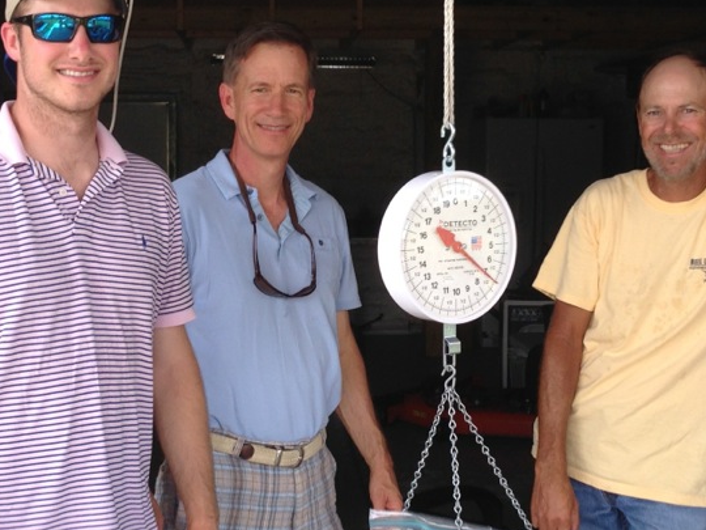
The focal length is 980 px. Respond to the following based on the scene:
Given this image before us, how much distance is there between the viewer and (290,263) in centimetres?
225

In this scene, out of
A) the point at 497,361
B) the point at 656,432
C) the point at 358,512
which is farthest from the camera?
the point at 497,361

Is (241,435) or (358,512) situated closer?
(241,435)

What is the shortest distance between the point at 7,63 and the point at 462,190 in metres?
0.85

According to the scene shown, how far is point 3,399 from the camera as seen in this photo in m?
1.56

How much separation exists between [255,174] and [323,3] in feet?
16.6

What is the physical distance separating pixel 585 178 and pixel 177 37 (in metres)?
3.95

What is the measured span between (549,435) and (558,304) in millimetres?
298

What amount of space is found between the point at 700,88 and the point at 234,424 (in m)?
1.24

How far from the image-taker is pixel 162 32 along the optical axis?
284 inches

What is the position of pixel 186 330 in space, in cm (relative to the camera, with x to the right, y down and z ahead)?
(-35, 14, 205)

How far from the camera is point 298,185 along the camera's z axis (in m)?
2.35

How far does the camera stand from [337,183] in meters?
9.75

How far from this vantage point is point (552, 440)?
7.21 ft

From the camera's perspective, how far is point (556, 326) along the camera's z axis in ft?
7.36

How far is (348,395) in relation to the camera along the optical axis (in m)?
2.47

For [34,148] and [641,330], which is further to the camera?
[641,330]

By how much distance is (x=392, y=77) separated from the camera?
9.79 m

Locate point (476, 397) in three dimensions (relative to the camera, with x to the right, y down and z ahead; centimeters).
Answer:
(77, 82, 612)

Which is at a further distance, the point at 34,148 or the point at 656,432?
the point at 656,432

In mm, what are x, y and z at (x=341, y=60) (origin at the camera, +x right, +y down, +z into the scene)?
(-103, -1891, 9119)

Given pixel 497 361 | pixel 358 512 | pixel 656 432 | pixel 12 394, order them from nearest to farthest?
1. pixel 12 394
2. pixel 656 432
3. pixel 358 512
4. pixel 497 361

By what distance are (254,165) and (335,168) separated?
749cm
